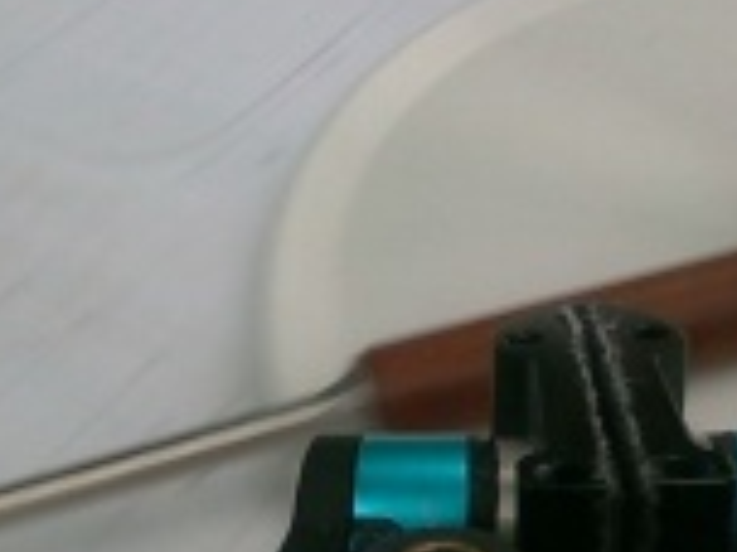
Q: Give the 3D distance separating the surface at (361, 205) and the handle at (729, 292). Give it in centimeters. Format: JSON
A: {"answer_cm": 7.3}
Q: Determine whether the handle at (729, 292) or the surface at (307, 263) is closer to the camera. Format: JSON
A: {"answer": "handle at (729, 292)"}
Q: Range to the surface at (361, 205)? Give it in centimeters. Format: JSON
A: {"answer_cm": 20.4}
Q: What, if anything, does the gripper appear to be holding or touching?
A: It appears to be at the reddish-brown handle of a utensil with a metal shaft, though whether it is gripped firmly can't be seen.
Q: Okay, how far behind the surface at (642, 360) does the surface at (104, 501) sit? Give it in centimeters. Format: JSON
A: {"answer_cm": 8.8}
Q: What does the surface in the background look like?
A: It is a pale, whitish-grey surface with faint darker streaks.
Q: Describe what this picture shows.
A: A blurry close-up shows a black gripper with a shiny teal part at a utensil with a reddish-brown handle and a thin metal shaft, above a round off-white dish on a pale streaked surface.
